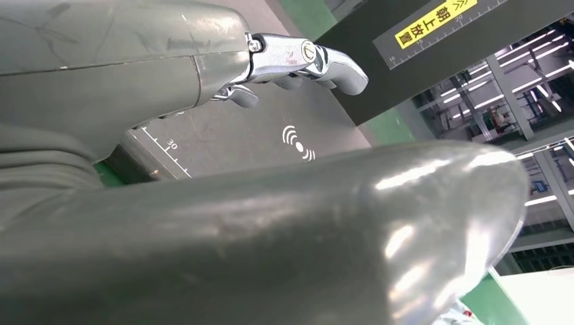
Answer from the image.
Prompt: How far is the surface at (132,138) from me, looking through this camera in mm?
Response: 208

